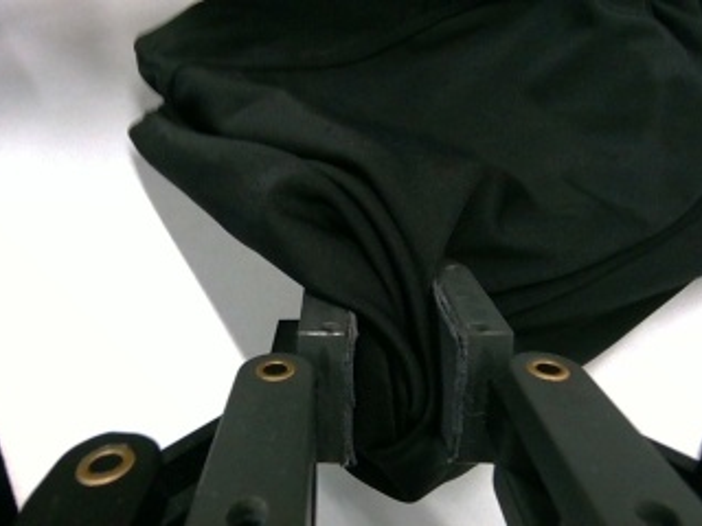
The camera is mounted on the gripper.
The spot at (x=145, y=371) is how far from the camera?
The range from the camera to the spot at (x=145, y=371) is 13.2 centimeters.
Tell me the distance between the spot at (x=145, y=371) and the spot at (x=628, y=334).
The spot at (x=145, y=371) and the spot at (x=628, y=334) sit about 12.9 centimeters from each other.
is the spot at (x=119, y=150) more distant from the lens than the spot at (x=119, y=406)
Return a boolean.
True
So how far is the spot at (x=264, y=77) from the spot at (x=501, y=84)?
From the spot at (x=264, y=77) to the spot at (x=501, y=84) it is 8.4 centimeters.
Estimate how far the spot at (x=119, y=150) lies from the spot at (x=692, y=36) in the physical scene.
As the crow flies, the spot at (x=692, y=36) to the spot at (x=119, y=150) is 21.5 centimeters.
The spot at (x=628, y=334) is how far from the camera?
The spot at (x=628, y=334) has a depth from the camera of 12.1 centimeters.
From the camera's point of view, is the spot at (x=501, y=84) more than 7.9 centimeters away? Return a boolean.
True
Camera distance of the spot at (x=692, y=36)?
The camera sees the spot at (x=692, y=36) at a depth of 17.7 centimeters.
